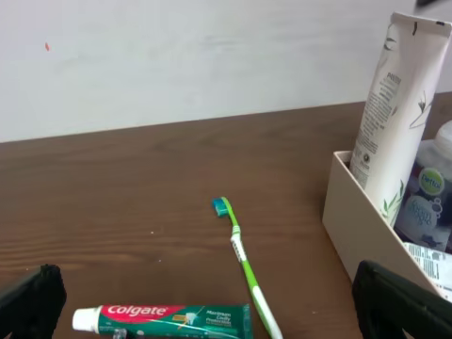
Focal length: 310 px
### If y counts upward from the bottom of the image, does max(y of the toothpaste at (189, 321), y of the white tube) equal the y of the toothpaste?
no

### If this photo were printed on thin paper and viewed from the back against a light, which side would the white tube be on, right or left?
left

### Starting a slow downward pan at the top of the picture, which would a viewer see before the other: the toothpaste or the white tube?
the white tube

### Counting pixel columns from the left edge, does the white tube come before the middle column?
no

